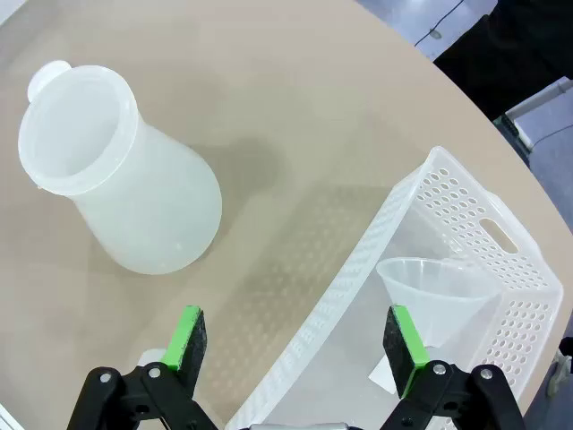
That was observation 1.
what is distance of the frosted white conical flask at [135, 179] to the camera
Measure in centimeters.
I'd estimate 11.1 cm.
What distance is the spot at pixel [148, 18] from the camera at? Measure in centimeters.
The depth is 27.0 cm.
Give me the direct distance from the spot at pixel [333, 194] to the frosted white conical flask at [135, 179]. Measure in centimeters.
Looks like 19.4 cm.
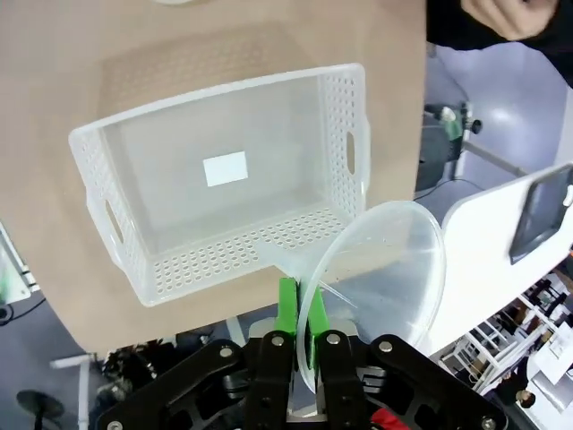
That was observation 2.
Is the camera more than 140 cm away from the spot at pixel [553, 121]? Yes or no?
Yes.
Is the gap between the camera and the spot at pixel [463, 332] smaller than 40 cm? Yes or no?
No.
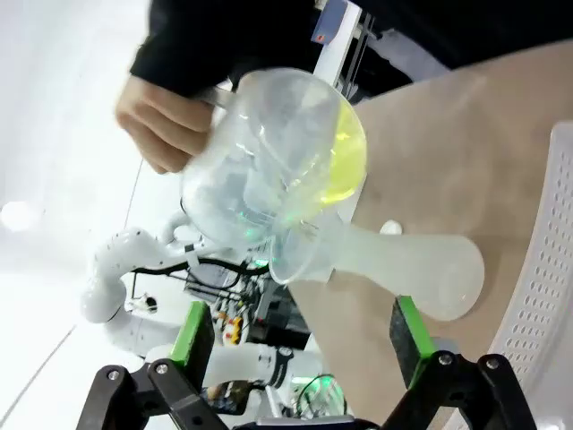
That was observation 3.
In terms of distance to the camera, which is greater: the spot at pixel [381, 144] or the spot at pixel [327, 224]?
Looks like the spot at pixel [381, 144].
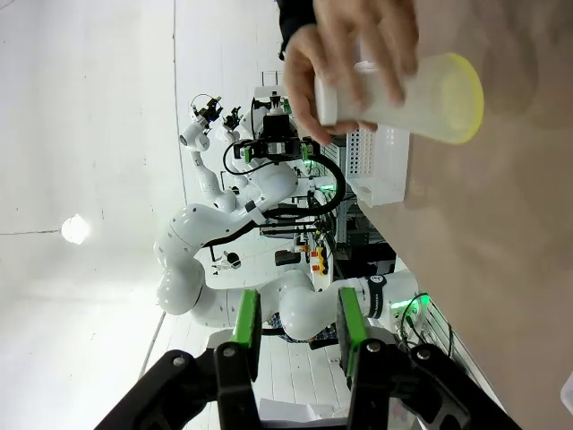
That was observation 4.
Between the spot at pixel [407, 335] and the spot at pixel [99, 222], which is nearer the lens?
The spot at pixel [407, 335], by the look of it.
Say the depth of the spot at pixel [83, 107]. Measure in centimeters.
It's roughly 365.9 cm from the lens.
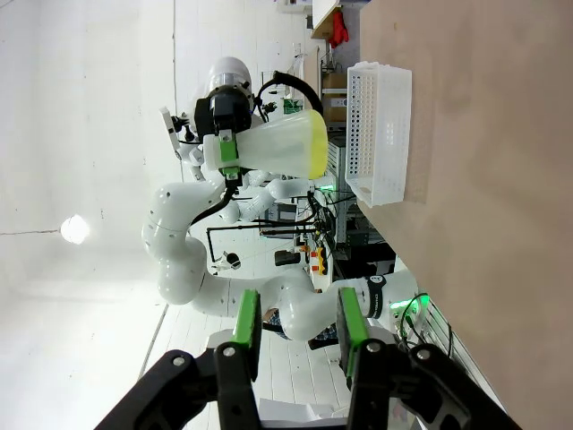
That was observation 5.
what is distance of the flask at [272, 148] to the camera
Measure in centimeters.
Looks like 44.7 cm.
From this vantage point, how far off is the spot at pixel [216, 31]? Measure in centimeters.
Around 359.6 cm.
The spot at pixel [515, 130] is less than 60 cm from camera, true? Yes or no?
Yes.
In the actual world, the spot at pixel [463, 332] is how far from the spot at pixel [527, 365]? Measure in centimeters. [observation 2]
Just about 300.7 cm.
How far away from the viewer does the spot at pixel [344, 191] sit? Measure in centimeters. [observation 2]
41.4 cm.
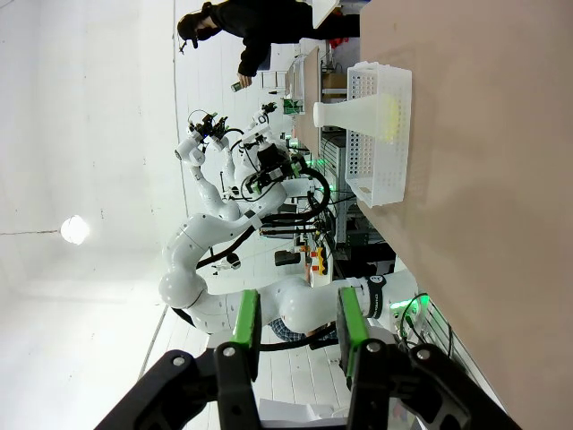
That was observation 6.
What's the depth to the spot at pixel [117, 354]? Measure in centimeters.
Around 306.0 cm.
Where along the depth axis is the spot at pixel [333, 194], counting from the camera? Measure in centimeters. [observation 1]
It's roughly 27.9 cm from the lens.
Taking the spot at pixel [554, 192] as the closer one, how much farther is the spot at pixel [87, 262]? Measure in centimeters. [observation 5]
The spot at pixel [87, 262] sits 422.2 cm further back.
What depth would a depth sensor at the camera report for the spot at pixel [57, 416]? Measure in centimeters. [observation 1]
Close to 20.5 cm.
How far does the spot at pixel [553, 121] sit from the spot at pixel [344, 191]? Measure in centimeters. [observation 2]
Around 299.7 cm.
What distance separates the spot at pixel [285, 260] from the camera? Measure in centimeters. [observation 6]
The depth is 429.6 cm.
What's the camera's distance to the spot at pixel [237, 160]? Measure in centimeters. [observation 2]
About 38.0 cm.
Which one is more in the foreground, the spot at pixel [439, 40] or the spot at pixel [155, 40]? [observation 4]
The nearer one is the spot at pixel [439, 40].
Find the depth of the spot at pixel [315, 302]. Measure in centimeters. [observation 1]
26.4 cm, roughly.
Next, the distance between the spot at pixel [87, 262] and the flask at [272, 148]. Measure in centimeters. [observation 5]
They're about 521.4 cm apart.
